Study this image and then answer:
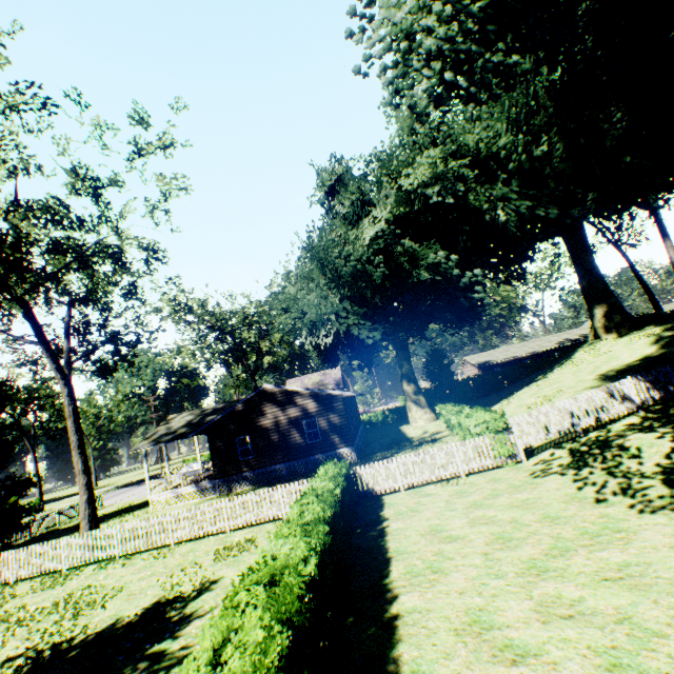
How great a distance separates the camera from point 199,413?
94.0 feet

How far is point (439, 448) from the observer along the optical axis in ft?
45.7

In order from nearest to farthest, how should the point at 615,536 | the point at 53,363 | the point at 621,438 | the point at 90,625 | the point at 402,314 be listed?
the point at 615,536
the point at 90,625
the point at 621,438
the point at 53,363
the point at 402,314

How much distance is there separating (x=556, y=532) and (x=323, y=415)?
17.2 m

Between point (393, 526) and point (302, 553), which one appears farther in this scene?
point (393, 526)

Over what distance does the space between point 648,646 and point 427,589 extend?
3.52 metres

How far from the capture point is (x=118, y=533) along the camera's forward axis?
1468 centimetres

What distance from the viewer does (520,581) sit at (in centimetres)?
642

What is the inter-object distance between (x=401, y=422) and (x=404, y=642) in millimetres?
37222

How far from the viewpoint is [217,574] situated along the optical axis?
33.8 ft

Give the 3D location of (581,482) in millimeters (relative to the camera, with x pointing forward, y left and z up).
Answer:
(10242, -7442, -4433)

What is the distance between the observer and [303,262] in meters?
31.7

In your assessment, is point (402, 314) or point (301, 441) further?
point (402, 314)

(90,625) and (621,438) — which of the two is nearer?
(90,625)

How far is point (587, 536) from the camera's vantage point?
7355 millimetres

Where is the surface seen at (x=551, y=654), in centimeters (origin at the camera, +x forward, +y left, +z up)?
(472, -300, -445)

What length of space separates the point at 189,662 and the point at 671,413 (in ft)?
54.8

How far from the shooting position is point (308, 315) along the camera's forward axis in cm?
2895

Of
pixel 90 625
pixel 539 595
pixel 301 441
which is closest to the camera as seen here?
pixel 539 595

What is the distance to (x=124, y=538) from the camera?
47.9 feet

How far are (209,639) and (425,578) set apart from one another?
5.17 m

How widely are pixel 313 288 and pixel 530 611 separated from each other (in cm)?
2712

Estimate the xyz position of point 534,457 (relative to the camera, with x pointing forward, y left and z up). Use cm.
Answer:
(1383, -810, -495)
